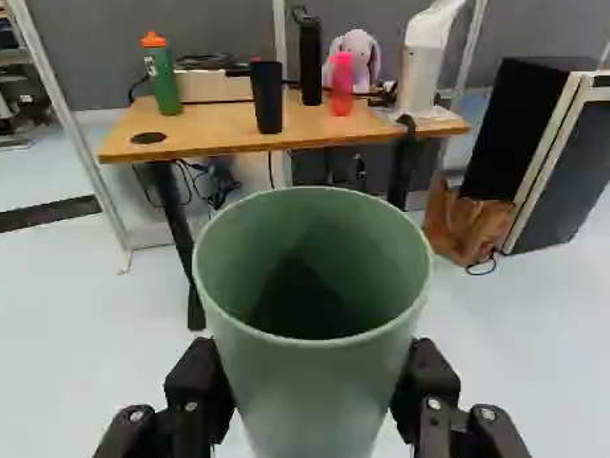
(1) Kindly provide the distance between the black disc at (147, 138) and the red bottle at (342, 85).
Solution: 61.6 centimeters.
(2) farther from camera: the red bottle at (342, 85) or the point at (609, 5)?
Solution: The point at (609, 5).
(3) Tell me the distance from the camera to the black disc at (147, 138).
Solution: 95.8 centimeters.
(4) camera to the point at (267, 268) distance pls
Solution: 13.3 centimeters.
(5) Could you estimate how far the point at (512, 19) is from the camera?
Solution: 151.1 centimeters.
